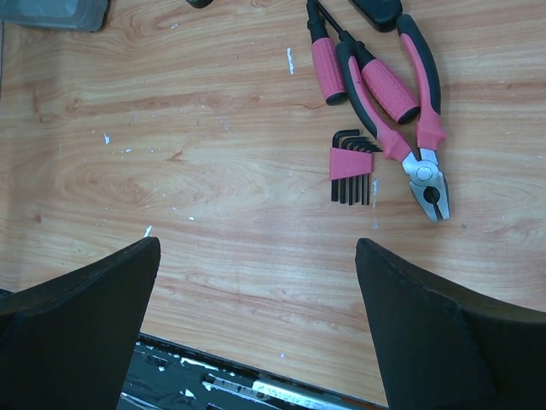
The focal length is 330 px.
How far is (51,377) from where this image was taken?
0.252ft

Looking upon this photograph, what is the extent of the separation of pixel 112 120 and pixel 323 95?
0.277 m

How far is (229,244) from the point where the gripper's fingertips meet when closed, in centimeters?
18.9

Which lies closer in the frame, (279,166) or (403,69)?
(403,69)

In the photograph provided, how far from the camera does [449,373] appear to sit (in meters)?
0.074

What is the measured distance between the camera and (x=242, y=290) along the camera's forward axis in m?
0.327

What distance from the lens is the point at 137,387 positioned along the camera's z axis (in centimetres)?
38.2

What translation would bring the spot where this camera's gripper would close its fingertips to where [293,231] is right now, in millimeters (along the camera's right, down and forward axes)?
(28, 6, 156)

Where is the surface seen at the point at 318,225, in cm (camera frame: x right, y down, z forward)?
(4.3, 2.0, 29.5)

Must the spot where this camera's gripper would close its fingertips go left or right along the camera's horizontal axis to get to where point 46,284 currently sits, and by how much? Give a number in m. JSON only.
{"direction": "left", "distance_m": 0.055}

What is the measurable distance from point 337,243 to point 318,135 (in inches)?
3.83

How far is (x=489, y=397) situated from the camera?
0.065m

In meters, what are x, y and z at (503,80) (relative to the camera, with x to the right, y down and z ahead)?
(0.169, -0.089, 0.238)

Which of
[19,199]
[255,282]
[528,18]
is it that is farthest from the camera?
[19,199]

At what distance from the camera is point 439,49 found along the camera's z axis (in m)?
0.257

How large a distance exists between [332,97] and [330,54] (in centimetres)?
3.7

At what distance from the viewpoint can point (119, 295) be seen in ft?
0.364

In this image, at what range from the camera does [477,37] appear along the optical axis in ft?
0.808

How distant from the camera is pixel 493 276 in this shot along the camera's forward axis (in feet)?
0.781

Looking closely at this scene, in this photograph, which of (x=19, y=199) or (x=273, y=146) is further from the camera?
(x=19, y=199)

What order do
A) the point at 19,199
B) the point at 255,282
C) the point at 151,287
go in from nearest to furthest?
the point at 151,287
the point at 255,282
the point at 19,199

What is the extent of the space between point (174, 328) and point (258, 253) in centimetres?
13.6

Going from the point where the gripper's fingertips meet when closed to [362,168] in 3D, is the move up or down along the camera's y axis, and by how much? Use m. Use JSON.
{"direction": "up", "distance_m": 0.048}

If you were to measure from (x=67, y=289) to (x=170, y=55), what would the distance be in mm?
349

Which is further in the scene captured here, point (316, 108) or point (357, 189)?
point (316, 108)

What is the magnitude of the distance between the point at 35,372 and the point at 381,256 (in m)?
0.104

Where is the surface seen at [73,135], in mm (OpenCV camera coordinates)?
(-265, -91, 443)
